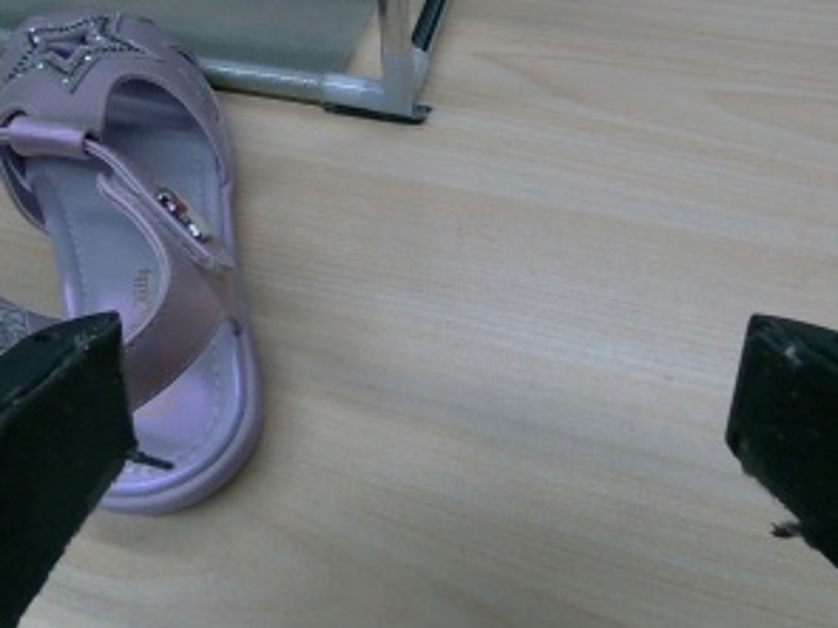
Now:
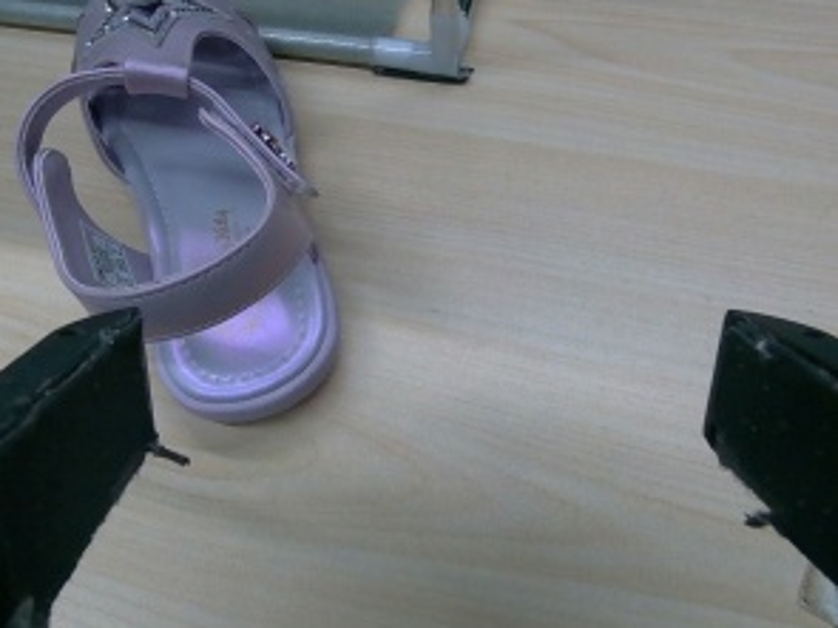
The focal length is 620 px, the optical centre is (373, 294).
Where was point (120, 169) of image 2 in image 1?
[39, 218]
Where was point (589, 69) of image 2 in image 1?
[555, 110]
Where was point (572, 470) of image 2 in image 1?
[508, 578]
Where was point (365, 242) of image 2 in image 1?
[300, 305]
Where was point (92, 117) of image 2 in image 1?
[10, 162]
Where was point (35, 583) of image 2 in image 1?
on the gripper
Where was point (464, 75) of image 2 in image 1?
[421, 115]
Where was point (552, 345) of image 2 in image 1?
[495, 429]
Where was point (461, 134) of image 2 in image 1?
[413, 182]
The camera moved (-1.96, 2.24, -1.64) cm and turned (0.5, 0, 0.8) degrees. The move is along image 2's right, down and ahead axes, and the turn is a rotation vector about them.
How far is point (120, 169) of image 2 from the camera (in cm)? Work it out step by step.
Match in image 1: (39, 218)
Lens distortion: small
With the camera's turn undone = (39, 218) rotated by (-0.5, 0, -0.8) degrees = (38, 228)
Disparity in x = 38 - 120 = -82 px
Pixels from centre = 38 - 373 = -335 px
Depth = (focal length * move right - pixels from centre * move ahead) / disparity = (620 * (-1.96) - (-335) * (-1.64)) / (-82) = (-1215.2 - 549.4) / (-82) = -1764.6 / (-82) = 21.5 cm
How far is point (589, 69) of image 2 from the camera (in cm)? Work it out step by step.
Match in image 1: (555, 110)
Lens distortion: small
With the camera's turn undone = (555, 110) rotated by (-0.5, 0, -0.8) degrees = (552, 113)
Disparity in y = 113 - 69 = 44 px
Pixels from centre = 113 - 294 = -181 px
Depth = (focal length * move down - pixels from centre * move ahead) / disparity = (620 * 2.24 - (-181) * (-1.64)) / 44 = (1388.8 - 296.84) / 44 = 1091.96 / 44 = 24.8 cm
